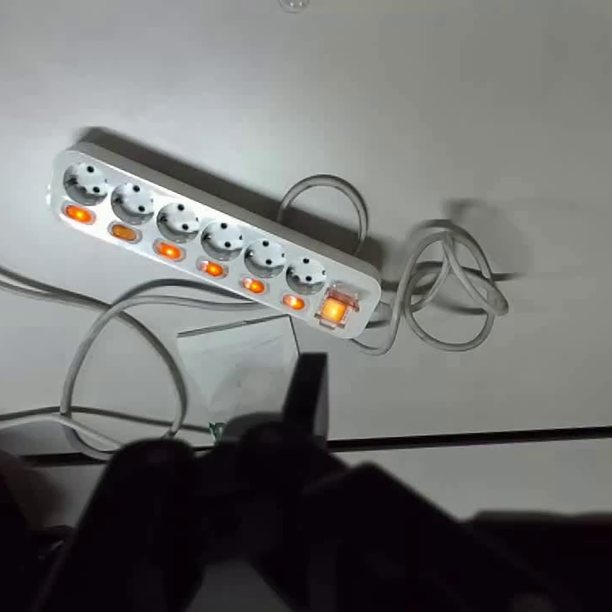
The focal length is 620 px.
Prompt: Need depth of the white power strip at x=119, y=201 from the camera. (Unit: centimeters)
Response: 57.0 cm

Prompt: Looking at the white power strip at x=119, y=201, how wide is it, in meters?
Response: 0.078 m

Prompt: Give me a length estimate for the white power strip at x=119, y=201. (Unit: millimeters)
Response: 311 mm

